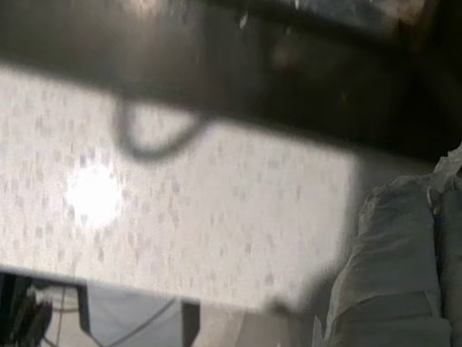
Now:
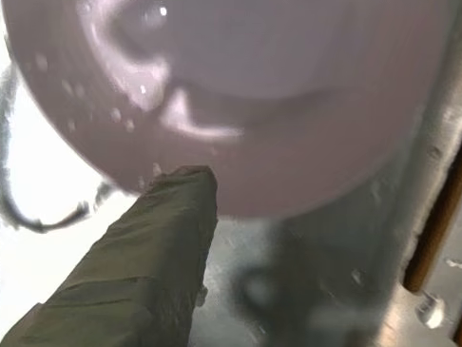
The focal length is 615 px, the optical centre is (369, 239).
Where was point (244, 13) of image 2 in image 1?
out of view
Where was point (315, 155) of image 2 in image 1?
out of view
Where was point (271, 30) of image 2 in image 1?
out of view
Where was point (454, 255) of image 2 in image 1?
out of view
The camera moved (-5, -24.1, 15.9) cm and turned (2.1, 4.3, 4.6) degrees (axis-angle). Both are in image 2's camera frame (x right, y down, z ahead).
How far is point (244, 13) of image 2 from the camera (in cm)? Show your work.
Same point in image 1: out of view, so can't triangulate
Depth by eye: about 20.1 cm
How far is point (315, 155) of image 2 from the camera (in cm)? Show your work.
Same point in image 1: out of view, so can't triangulate
Depth by eye: about 22.3 cm
